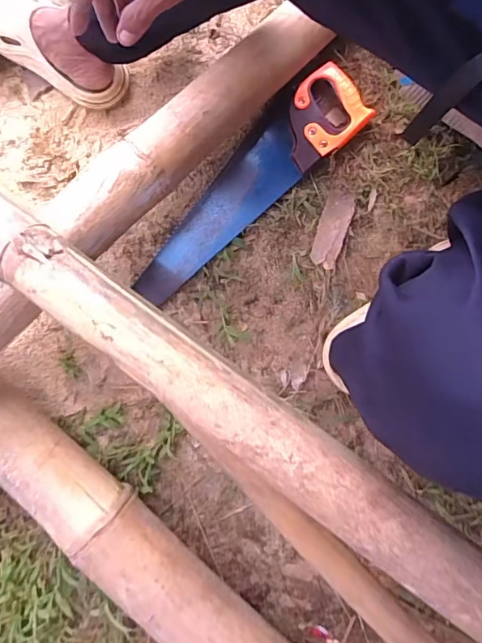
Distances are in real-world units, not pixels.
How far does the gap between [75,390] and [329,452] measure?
41.5 cm

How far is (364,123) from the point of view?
2.083ft

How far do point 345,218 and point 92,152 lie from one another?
0.397 metres

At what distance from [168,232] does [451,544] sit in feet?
1.602

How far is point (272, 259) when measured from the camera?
0.686 m

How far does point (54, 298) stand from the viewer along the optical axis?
0.429 m

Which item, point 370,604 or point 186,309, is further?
point 186,309

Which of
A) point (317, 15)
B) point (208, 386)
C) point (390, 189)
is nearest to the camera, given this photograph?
point (208, 386)

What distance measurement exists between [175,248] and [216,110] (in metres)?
0.209

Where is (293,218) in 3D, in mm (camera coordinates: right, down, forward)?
(80, -165, 676)

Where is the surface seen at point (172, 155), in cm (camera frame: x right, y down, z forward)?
(-8.6, -22.0, 57.0)

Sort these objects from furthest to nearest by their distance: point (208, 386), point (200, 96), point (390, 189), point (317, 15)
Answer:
1. point (390, 189)
2. point (200, 96)
3. point (317, 15)
4. point (208, 386)

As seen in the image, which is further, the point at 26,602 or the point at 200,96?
the point at 26,602

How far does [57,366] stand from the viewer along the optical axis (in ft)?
2.314

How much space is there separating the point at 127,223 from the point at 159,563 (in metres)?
0.397

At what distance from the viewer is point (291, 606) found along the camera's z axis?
2.388 feet

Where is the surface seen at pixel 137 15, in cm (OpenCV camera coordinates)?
(-8.7, -25.7, 34.4)

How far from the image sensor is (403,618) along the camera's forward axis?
0.623 metres

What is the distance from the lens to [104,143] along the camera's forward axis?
2.251ft

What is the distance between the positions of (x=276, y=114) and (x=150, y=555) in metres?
0.594

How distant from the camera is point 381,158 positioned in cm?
66.1

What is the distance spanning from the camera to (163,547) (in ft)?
2.152

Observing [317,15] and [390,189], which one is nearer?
[317,15]
